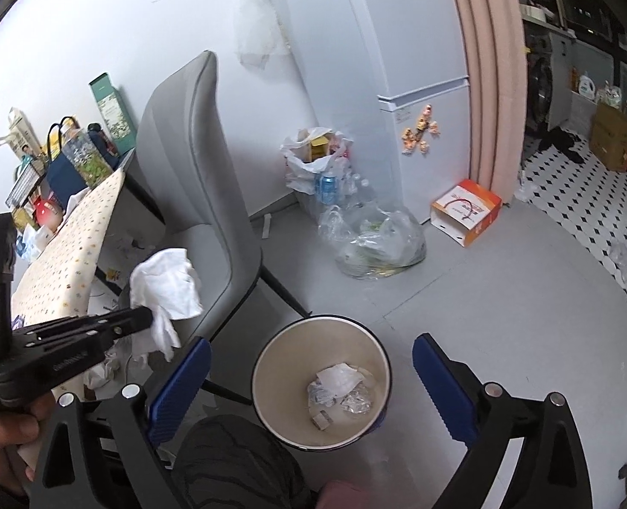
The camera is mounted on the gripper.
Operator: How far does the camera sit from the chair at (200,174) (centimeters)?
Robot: Approx. 41.2 cm
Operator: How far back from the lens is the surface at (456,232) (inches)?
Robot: Approx. 37.1 in
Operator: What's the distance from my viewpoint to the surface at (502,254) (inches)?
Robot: Approx. 33.6 in
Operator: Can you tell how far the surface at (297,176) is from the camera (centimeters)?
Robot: Approx. 101.8 cm
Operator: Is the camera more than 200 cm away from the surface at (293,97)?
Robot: No
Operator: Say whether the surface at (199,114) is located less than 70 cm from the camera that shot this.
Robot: Yes
